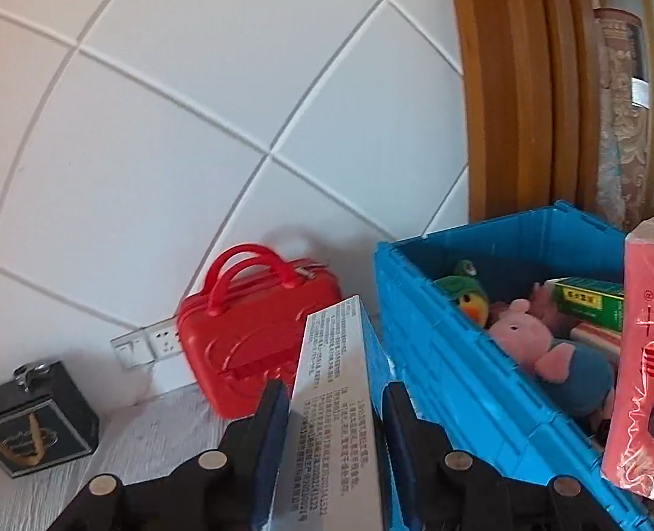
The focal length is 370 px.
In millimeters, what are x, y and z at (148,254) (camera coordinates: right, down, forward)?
(-329, -24, 626)

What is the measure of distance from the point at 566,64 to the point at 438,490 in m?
0.98

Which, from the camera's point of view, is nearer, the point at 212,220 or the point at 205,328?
the point at 205,328

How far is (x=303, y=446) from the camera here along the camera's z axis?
107 mm

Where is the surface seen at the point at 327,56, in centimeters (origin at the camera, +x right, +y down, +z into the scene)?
(-0.1, -39.8, 62.4)

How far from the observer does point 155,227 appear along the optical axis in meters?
0.62

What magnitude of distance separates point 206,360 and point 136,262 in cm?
23.2

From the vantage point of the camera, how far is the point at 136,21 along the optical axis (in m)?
0.46

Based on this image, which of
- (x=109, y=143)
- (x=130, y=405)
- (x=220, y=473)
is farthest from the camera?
(x=130, y=405)

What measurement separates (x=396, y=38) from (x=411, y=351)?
0.62 metres

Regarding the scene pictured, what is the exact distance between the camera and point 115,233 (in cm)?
58.7

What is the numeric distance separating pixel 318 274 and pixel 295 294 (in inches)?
2.33

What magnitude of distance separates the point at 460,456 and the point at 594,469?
209 mm

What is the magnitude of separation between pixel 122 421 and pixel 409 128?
894 millimetres

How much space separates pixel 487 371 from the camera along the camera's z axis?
307 millimetres

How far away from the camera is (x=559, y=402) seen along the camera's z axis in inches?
13.17

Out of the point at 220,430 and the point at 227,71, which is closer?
the point at 227,71

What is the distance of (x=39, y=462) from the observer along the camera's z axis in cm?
51.3

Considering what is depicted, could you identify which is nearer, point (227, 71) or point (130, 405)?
point (227, 71)

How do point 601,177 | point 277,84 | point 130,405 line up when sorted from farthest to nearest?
point 601,177, point 130,405, point 277,84

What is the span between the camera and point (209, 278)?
625 millimetres

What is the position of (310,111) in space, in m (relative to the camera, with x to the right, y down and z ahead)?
(-0.031, -0.291, 0.654)

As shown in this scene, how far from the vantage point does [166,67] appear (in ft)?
1.71
